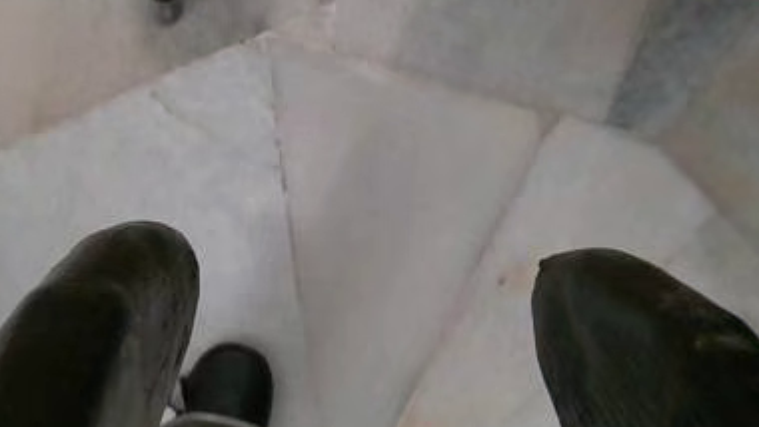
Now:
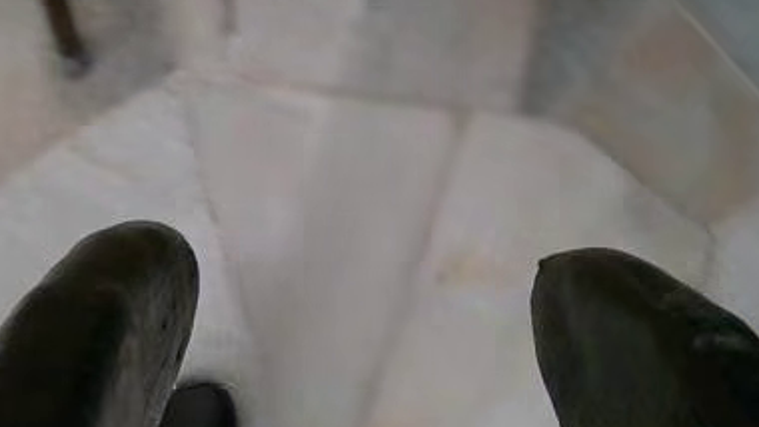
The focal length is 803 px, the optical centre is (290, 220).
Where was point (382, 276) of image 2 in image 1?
[442, 269]
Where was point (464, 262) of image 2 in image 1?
[527, 268]
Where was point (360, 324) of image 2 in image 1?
[413, 314]
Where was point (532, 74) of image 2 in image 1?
[627, 87]
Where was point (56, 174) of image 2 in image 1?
[131, 118]
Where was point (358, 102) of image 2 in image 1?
[445, 90]
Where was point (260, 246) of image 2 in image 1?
[325, 221]
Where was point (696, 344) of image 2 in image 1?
on the gripper
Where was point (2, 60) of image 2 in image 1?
out of view
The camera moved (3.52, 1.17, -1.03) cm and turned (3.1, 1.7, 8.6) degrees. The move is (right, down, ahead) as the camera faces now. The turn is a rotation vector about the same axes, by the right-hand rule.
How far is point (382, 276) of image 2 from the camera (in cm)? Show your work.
Match in image 1: (442, 269)
Lens distortion: small
Corrected for the turn = (442, 269) rotated by (-3.1, -1.7, -8.6) degrees = (427, 291)
Disparity in x = 427 - 382 = 45 px
Pixels from centre = 427 - 290 = 137 px
Depth = (focal length * move right - pixels from centre * move ahead) / disparity = (803 * 3.52 - 137 * (-1.03)) / 45 = (2826.56 - (-141.11)) / 45 = 2967.67 / 45 = 65.9 cm
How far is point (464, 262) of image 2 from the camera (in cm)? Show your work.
Match in image 1: (527, 268)
Lens distortion: small
Corrected for the turn = (527, 268) rotated by (-3.1, -1.7, -8.6) degrees = (510, 277)
Disparity in x = 510 - 464 = 46 px
Pixels from centre = 510 - 290 = 220 px
Depth = (focal length * move right - pixels from centre * move ahead) / disparity = (803 * 3.52 - 220 * (-1.03)) / 46 = (2826.56 - (-226.6)) / 46 = 3053.16 / 46 = 66.4 cm
